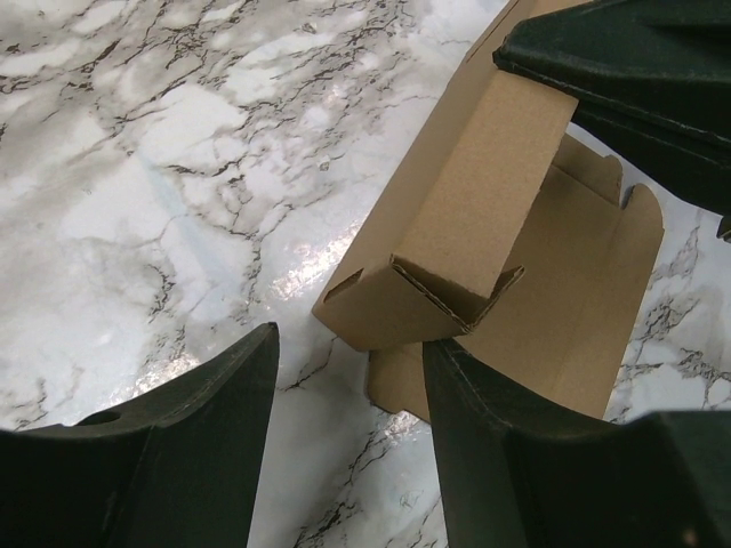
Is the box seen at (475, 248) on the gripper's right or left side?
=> right
